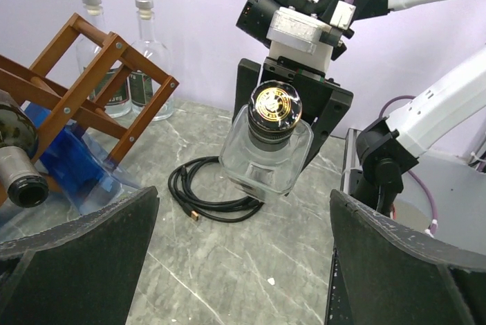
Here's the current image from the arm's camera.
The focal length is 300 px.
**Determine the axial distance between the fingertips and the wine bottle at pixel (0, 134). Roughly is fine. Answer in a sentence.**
Measured along the approach axis, the fingertips are short of the wine bottle at pixel (0, 134) by 0.12 metres.

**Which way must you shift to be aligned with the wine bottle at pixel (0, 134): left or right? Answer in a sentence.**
Measured against the claw, the wine bottle at pixel (0, 134) lies left.

